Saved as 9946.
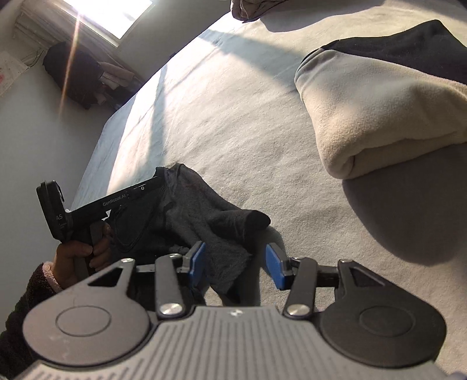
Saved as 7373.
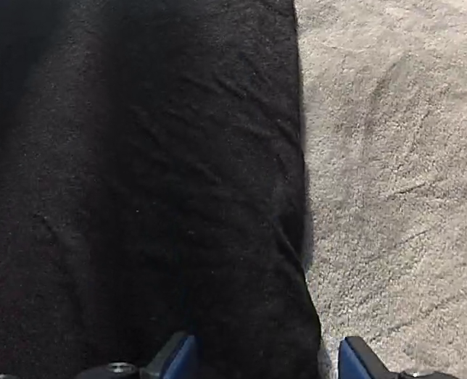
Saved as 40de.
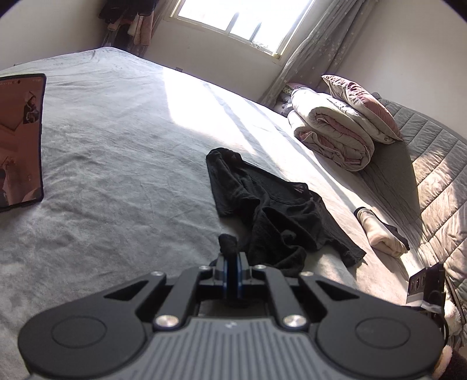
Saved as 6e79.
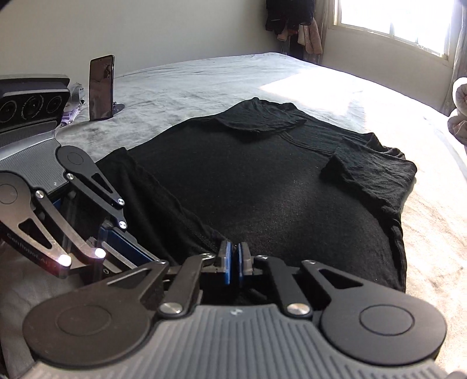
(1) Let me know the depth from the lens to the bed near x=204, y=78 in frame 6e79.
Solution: That's 0.71 metres.
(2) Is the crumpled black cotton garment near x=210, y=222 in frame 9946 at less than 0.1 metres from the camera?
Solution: No.
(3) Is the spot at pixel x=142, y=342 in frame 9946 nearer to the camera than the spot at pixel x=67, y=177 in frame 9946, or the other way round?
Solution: It's the spot at pixel x=142, y=342 in frame 9946.
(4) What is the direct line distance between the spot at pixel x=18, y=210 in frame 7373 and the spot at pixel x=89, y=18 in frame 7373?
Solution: ~0.14 metres
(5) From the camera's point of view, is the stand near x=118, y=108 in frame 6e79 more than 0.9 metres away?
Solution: No.
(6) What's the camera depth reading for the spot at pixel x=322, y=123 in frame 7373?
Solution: Approximately 0.23 metres.
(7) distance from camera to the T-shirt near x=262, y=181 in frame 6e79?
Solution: About 0.24 metres from the camera.
